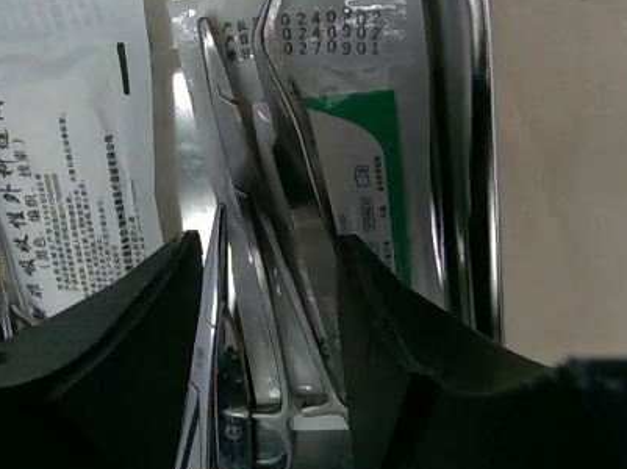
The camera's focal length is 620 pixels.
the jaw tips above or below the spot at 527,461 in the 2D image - above
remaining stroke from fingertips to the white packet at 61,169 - 0.02 m
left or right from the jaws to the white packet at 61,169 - left
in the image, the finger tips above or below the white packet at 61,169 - below
